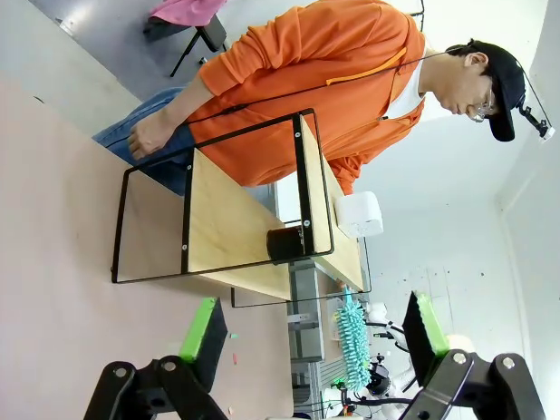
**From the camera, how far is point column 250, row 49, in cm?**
54.9 cm

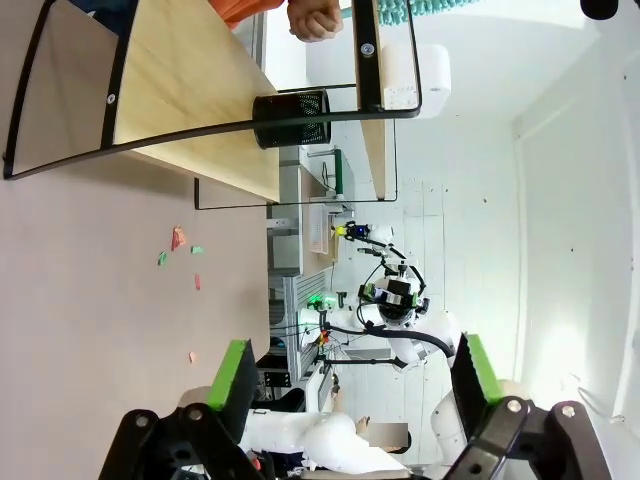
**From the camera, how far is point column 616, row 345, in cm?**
167.3 cm

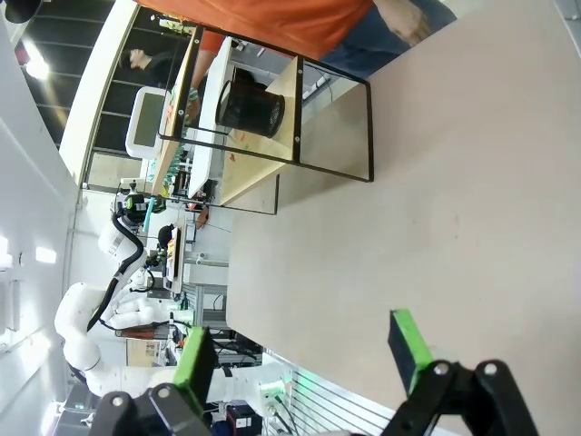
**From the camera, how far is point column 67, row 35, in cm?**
396.7 cm

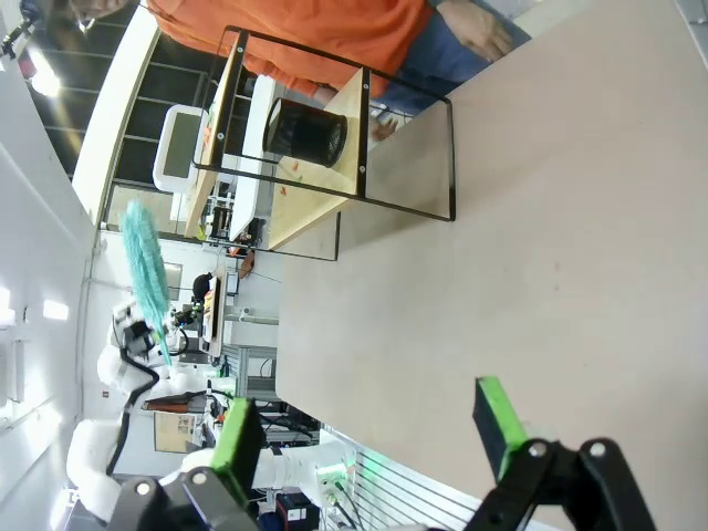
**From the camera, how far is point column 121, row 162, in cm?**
475.8 cm

